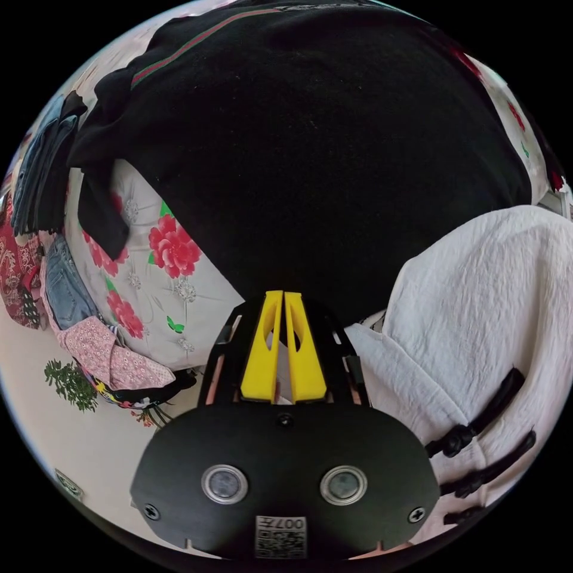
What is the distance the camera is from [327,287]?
0.559 feet

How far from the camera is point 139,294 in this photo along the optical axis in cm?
22.2

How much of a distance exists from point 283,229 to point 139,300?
0.931 ft

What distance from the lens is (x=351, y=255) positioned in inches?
5.92

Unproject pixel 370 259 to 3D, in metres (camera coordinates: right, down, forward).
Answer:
(0.081, -0.031, 0.151)

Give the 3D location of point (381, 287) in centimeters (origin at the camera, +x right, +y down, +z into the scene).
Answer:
(10.2, -0.4, 16.6)

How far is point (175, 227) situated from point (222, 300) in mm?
106

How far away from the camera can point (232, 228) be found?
5.79 inches

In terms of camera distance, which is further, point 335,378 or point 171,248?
point 171,248

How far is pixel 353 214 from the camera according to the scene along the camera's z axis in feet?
0.42

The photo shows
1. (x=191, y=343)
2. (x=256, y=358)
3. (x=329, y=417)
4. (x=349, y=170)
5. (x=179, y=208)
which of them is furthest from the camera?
(x=191, y=343)

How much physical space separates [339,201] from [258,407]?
0.482 feet

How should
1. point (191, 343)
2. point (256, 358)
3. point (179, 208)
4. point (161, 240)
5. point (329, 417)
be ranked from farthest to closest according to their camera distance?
point (191, 343), point (161, 240), point (179, 208), point (256, 358), point (329, 417)

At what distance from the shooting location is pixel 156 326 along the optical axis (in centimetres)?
25.2

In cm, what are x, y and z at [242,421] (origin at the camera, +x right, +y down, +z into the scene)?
(-1.5, 4.4, 4.5)

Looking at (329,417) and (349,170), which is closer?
(329,417)

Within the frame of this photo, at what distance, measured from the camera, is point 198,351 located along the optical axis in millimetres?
264

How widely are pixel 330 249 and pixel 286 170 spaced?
0.08 m

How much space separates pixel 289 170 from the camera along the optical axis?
0.11 meters

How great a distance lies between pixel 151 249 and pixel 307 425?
25.0 cm

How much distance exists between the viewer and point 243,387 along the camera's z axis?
61 mm

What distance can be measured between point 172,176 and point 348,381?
212 millimetres

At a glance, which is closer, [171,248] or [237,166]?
[237,166]
